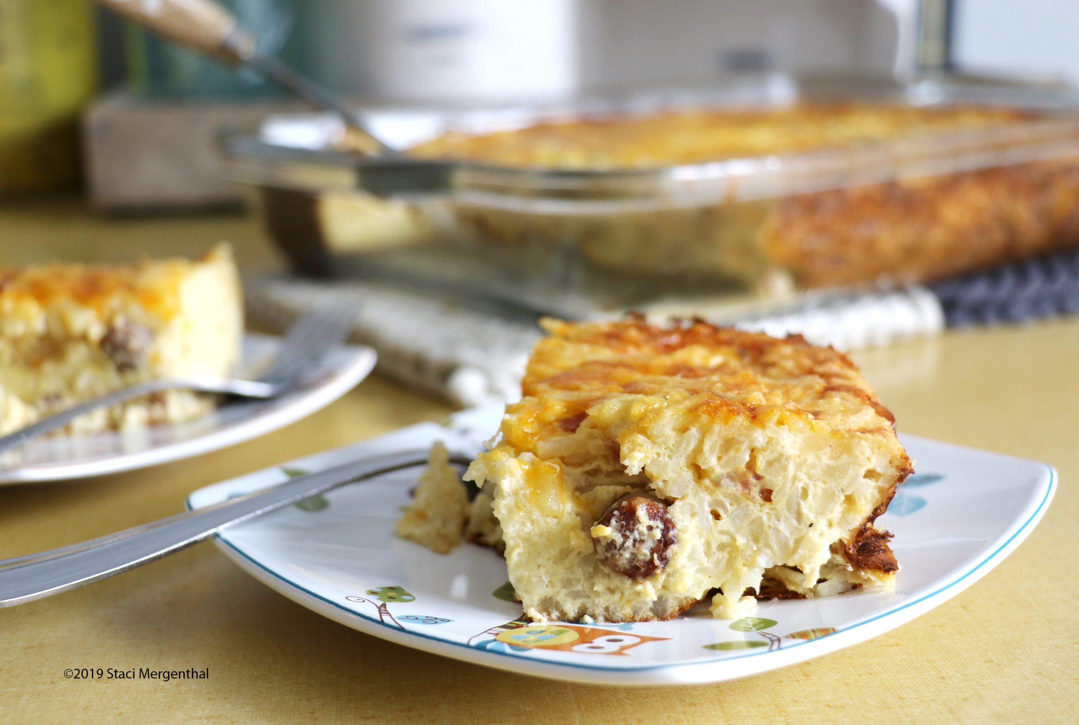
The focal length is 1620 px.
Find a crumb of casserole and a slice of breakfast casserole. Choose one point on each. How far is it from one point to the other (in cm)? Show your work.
Crumb of casserole: pixel (436, 505), depth ≈ 34.9 cm
Slice of breakfast casserole: pixel (688, 474), depth ≈ 31.8 cm
Offset in the image plane ≈ 5.2 cm
Depth offset = 34.9 - 31.8 = 3.1 cm
Total distance = sqrt(offset in the image plane^2 + depth offset^2) = sqrt(5.2^2 + 3.1^2) = 6.1 cm
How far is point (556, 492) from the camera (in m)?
0.32
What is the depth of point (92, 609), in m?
0.35
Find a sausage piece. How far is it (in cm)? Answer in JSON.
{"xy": [634, 537], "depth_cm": 31.6}
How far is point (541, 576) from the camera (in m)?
0.32
